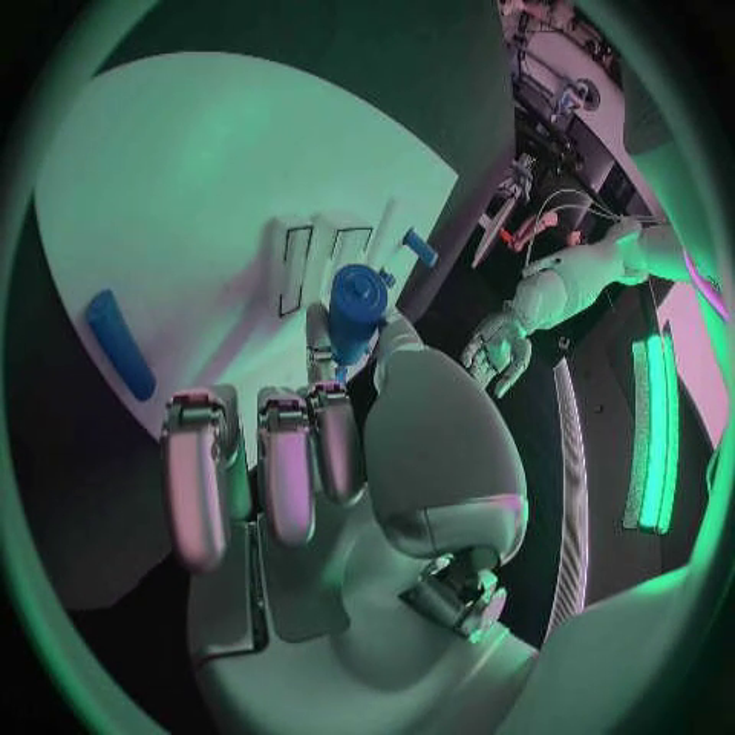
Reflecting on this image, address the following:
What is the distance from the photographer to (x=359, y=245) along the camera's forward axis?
0.496ft

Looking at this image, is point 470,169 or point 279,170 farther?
point 470,169

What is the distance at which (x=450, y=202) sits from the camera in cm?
28.7

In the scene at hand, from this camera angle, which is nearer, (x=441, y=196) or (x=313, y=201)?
(x=313, y=201)

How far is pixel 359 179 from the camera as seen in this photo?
0.426 ft

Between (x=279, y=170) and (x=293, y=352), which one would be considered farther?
(x=293, y=352)

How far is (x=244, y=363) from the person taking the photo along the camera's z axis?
15.5 cm

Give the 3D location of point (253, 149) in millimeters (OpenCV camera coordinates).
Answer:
(-51, -80, 67)

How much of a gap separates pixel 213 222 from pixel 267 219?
0.032 meters

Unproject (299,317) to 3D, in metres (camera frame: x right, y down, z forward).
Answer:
(-0.058, -0.035, 0.181)

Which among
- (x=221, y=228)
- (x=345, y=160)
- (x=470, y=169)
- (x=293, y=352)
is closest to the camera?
(x=221, y=228)

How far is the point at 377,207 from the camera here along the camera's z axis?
0.166m

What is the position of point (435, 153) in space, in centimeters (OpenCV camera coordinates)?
(7.8, -18.2, 17.0)

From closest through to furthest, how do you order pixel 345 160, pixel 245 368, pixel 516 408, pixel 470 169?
pixel 345 160
pixel 245 368
pixel 470 169
pixel 516 408

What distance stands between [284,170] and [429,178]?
0.183 meters

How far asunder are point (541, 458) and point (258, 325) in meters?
1.918

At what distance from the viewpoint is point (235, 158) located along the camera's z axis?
0.064m

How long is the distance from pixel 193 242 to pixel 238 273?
0.034m

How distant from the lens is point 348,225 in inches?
5.03

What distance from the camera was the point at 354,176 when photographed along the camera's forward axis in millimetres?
125

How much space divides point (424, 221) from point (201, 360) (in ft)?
0.951

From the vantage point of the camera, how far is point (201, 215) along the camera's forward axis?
2.66 inches
